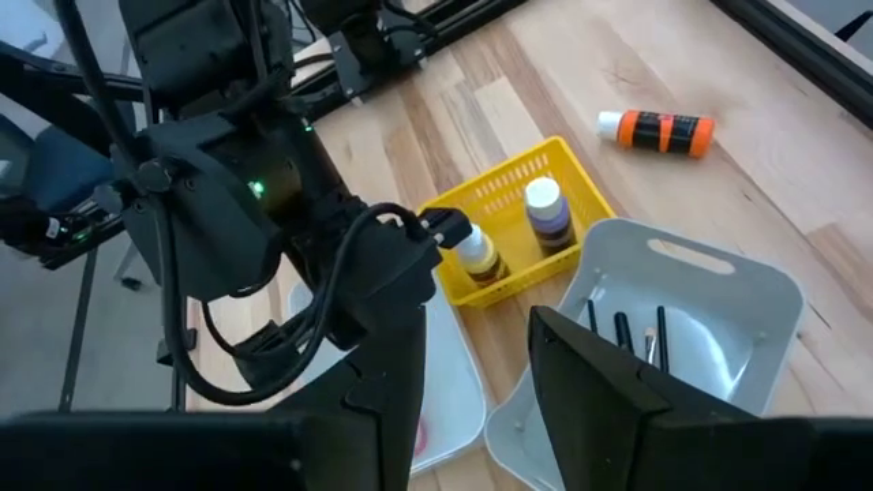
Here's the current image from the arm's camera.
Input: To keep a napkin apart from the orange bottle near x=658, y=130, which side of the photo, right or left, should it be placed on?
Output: left
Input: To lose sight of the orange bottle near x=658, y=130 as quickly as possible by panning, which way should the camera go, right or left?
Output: left
